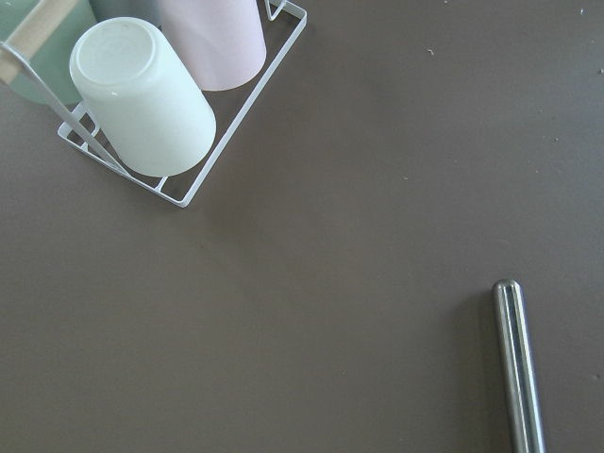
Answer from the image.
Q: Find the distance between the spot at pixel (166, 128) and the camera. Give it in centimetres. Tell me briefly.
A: About 28 cm.
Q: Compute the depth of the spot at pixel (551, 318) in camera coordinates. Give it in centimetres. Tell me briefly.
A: Around 39 cm.
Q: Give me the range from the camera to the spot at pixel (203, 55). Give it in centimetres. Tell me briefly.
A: Roughly 30 cm from the viewpoint.
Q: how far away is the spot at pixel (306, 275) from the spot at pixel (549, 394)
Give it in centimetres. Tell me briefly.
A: Roughly 23 cm in a straight line.
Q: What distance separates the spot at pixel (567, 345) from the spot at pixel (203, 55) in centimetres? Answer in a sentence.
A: I get 38 cm.
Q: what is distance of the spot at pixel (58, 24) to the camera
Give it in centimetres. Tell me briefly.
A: Somewhere near 24 cm.
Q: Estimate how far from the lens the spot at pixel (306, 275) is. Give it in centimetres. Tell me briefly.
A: Looks like 39 cm.
